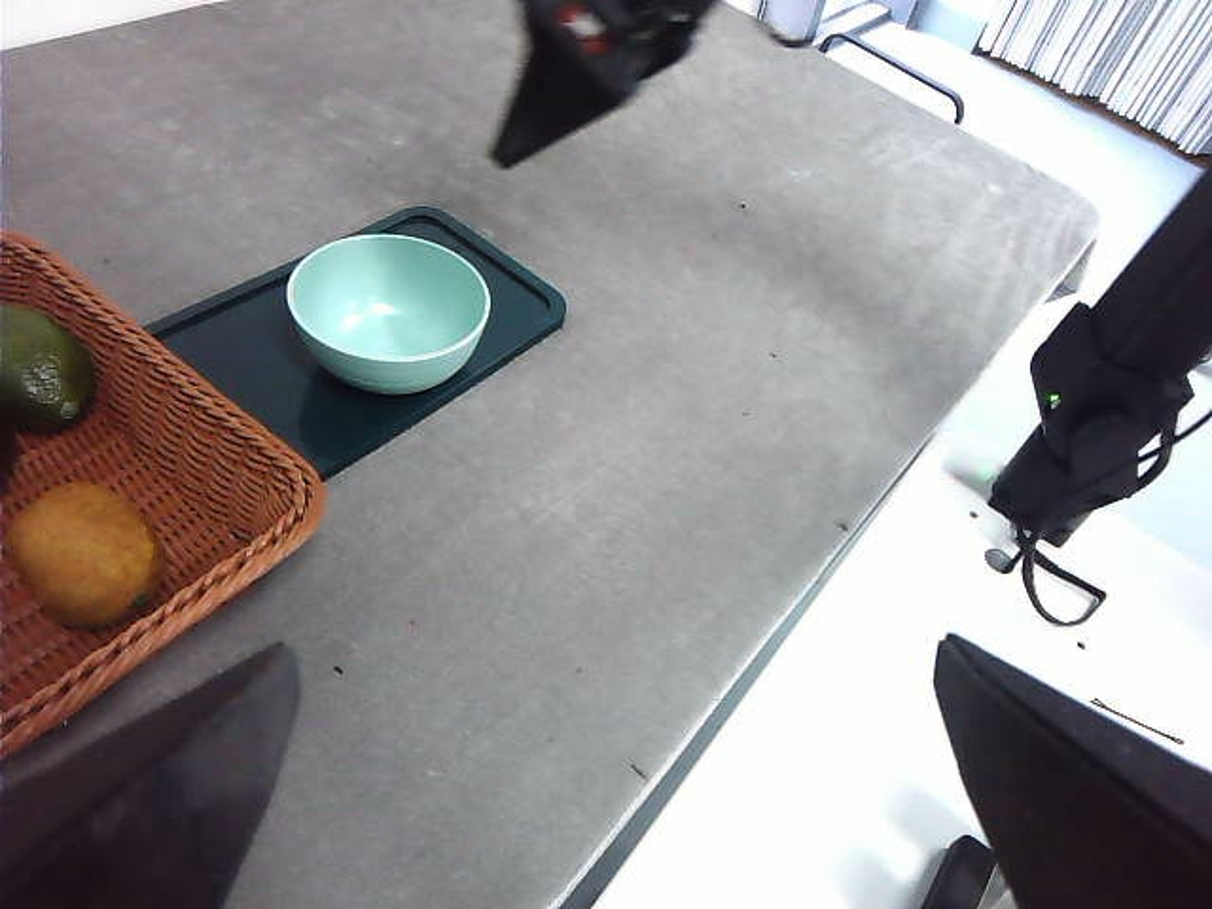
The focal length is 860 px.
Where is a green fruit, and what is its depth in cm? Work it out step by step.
Location: (42, 366)
Opposite edges: (48, 317), (48, 430)
Apparent span = 430 - 317 = 113 px
True span ≈ 6.2 cm
Depth = focal length · true span / apparent span = 860 · 6.2 / 113 = 47.2 cm
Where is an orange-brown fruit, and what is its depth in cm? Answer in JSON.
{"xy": [82, 550], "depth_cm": 39.0}
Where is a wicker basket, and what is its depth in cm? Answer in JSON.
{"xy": [211, 476], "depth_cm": 45.7}
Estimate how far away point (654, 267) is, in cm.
71.0
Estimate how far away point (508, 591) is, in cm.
48.4
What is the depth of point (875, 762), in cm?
46.2
